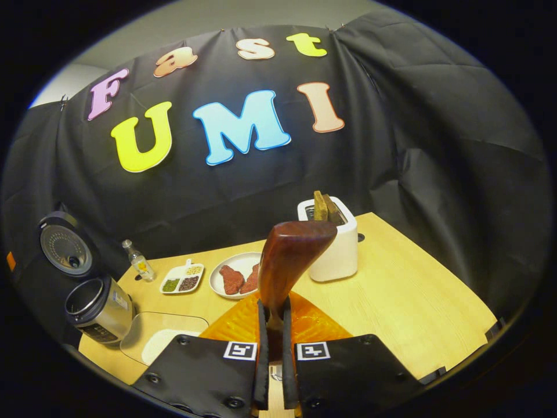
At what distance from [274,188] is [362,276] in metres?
0.539

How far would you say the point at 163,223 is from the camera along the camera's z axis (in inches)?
29.70

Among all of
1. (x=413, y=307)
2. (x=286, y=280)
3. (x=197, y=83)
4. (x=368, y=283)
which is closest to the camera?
(x=286, y=280)

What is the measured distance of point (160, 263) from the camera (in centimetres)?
67.6

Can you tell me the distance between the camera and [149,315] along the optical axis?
34.7cm

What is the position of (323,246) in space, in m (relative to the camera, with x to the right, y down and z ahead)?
(0.021, 0.020, 0.084)

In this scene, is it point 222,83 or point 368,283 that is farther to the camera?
point 222,83

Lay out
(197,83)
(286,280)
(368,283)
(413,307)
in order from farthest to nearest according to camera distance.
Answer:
(197,83)
(368,283)
(413,307)
(286,280)

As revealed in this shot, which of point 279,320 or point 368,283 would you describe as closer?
point 279,320

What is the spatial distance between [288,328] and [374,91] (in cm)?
102.4

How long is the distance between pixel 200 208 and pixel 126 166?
0.434m

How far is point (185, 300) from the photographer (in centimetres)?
43.6

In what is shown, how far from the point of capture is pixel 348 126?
2.389 feet

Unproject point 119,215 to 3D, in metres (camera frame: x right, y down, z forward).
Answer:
(-0.782, 0.033, 0.667)

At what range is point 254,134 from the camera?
72.2cm

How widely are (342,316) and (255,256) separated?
35.7 cm

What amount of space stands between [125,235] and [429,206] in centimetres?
141.7

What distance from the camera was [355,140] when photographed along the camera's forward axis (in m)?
0.739

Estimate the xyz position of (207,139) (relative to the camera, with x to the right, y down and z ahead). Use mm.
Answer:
(-297, -335, 696)

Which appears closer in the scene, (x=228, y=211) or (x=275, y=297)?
(x=275, y=297)

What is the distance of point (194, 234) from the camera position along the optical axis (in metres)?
0.804

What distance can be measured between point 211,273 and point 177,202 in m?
0.428

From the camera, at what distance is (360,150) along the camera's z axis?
745mm
